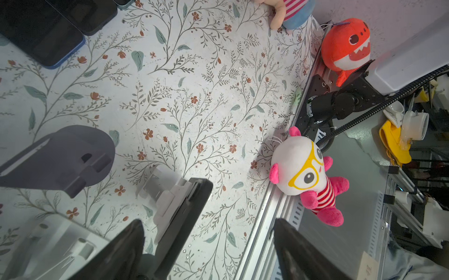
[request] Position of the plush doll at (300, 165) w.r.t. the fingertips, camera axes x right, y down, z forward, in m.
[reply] (0.174, -0.001, 0.212)
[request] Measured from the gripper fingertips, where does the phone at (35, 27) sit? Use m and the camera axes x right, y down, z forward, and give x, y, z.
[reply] (-0.240, -0.194, 0.120)
